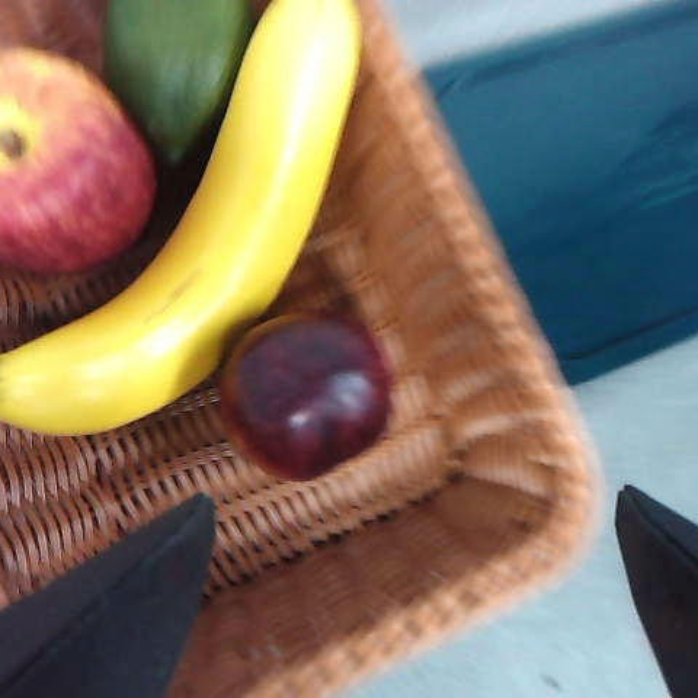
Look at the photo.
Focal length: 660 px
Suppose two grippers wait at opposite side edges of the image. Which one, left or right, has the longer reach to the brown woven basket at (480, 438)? left
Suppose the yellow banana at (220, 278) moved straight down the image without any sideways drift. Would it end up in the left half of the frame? yes
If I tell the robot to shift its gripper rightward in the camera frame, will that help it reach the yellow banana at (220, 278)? no
